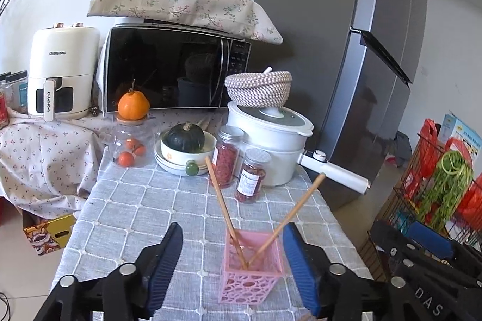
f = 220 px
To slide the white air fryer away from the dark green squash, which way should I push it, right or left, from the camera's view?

Left

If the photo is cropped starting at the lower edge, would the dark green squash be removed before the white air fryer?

Yes

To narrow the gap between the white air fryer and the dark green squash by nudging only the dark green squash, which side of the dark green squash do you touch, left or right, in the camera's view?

Right

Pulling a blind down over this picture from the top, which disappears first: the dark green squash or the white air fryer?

The white air fryer

